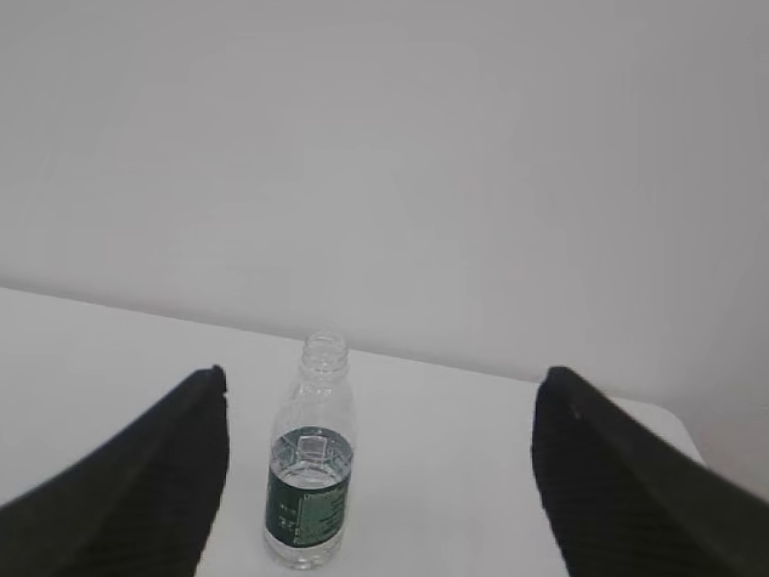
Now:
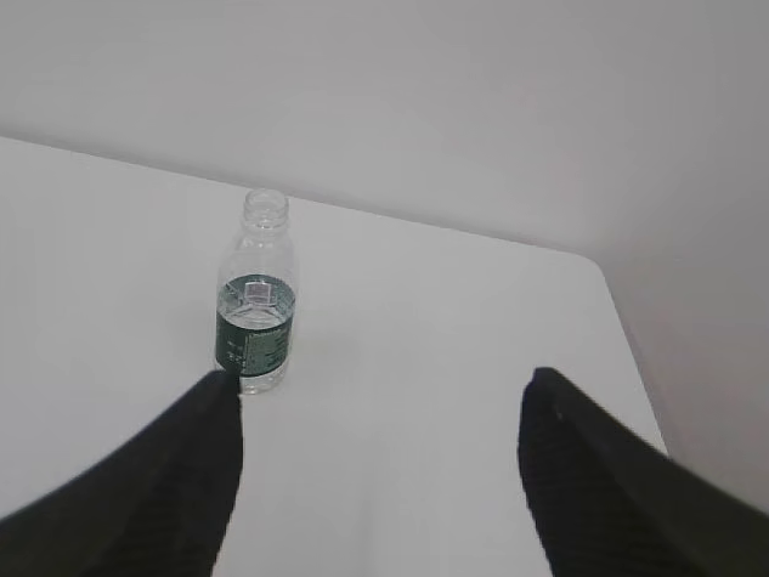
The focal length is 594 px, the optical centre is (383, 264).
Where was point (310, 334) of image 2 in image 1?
[367, 498]
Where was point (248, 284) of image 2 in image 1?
[303, 438]
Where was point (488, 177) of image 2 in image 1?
[550, 325]
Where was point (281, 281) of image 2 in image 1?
[338, 434]
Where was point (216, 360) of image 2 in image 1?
[267, 528]
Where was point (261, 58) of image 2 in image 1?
[320, 218]
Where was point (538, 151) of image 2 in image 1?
[600, 297]
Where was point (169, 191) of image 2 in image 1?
[226, 347]
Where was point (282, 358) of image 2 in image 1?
[337, 526]
